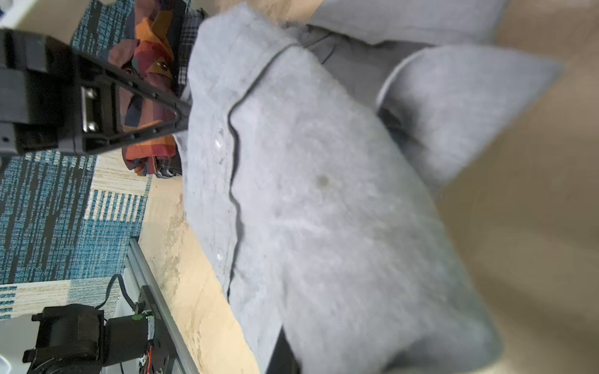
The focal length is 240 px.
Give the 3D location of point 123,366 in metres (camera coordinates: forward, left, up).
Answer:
(0.503, 0.354, -0.340)

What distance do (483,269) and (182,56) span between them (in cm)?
47.8

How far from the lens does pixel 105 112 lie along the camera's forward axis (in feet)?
0.596

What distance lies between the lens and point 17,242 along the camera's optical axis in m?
0.531

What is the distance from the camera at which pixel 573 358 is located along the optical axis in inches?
3.67

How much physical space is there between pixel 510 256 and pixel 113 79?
258mm

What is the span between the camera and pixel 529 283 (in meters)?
0.105

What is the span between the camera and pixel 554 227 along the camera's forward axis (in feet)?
0.333

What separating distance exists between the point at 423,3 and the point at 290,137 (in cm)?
10.0

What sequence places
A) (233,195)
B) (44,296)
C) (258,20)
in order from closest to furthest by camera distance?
(258,20), (233,195), (44,296)

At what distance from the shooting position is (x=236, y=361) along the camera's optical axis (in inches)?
9.88

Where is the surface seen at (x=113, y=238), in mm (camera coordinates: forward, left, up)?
(640, 479, -123)

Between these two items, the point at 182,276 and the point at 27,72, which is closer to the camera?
the point at 27,72

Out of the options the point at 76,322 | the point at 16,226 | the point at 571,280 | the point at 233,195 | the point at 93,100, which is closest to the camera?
the point at 571,280

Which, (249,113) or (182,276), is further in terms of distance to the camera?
(182,276)

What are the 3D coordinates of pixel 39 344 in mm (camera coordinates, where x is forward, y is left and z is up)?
(313, 324, -184)

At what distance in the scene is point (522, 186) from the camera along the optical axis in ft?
0.360

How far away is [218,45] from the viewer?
138 millimetres

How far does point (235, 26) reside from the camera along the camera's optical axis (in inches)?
5.19

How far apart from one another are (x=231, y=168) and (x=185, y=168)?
0.307 ft

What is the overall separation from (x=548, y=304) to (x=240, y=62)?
0.570 ft

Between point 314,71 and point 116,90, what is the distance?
0.593ft

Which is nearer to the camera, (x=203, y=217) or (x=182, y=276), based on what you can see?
(x=203, y=217)
